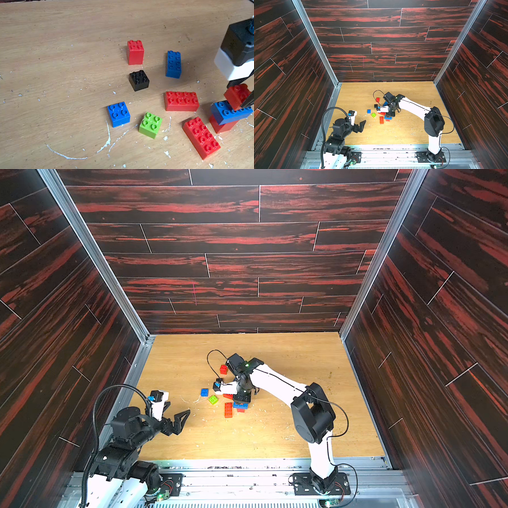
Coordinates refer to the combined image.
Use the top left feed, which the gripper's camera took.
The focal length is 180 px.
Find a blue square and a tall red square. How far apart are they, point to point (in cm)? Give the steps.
Blue square: pixel (118, 113), depth ~ 30.9 cm
Tall red square: pixel (135, 51), depth ~ 38.1 cm
Offset across the image ~ 11.9 cm
Depth offset = 38.1 - 30.9 = 7.2 cm
Straight-line distance = sqrt(offset across the image**2 + depth offset**2) = sqrt(11.9**2 + 7.2**2) = 13.9 cm
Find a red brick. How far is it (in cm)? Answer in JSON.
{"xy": [222, 126], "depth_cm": 32.1}
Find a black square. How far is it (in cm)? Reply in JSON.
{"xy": [139, 79], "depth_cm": 35.7}
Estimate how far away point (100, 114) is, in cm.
32.2
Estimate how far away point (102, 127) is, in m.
0.31
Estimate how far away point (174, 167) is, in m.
0.29
